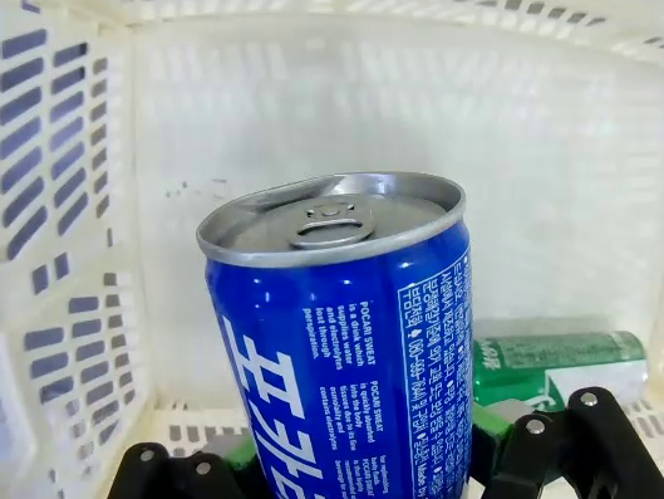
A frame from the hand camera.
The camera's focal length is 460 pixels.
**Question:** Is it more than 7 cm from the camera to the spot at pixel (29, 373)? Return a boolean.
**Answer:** true

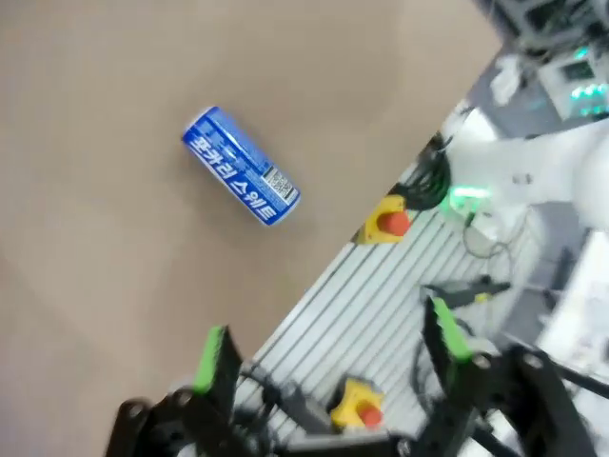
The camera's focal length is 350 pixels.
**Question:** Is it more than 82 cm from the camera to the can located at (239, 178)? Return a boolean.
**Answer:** false

